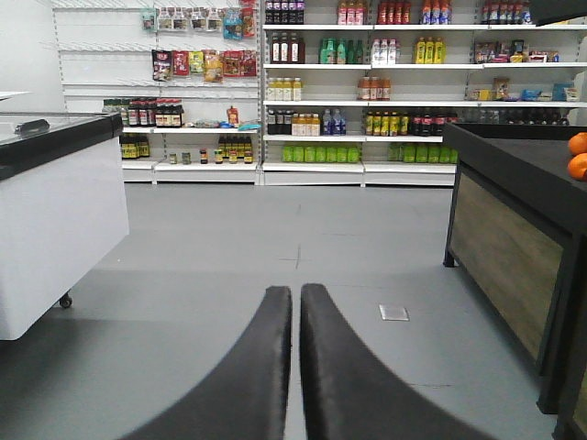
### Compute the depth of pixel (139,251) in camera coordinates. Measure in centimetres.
256.6 centimetres

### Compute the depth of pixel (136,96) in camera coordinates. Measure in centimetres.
413.8 centimetres

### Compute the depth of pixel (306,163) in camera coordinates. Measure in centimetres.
404.7 centimetres

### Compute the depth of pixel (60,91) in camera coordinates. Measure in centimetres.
412.0 centimetres

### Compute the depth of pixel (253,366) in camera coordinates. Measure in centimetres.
7.9 centimetres

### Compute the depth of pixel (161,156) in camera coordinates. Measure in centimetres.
425.3 centimetres

